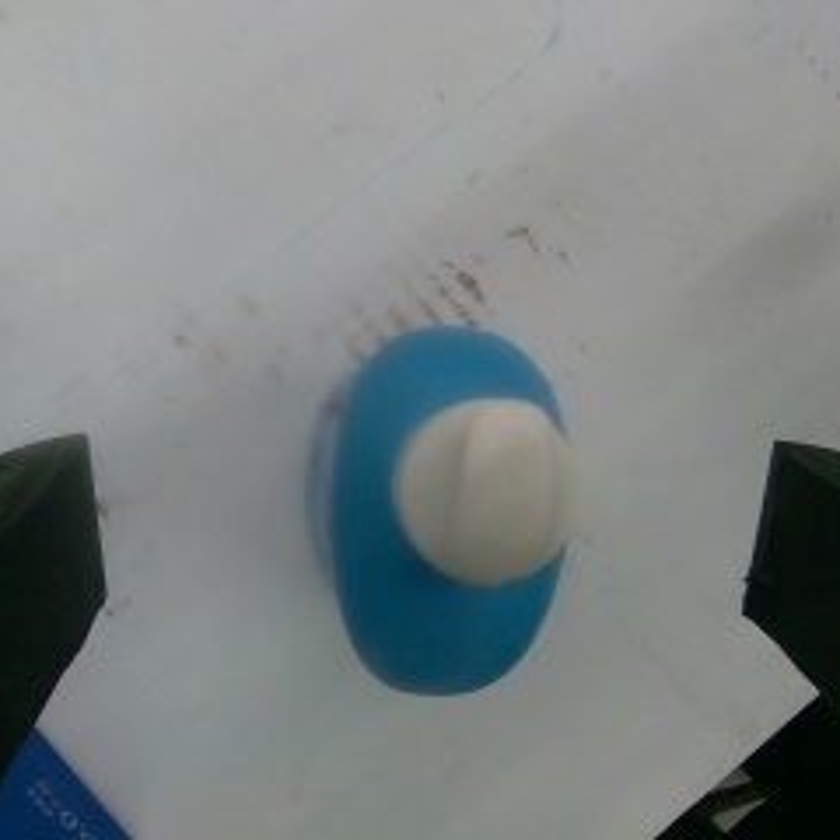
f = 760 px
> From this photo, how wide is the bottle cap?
roughly 2.9 centimeters
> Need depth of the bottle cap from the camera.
roughly 12.4 centimeters
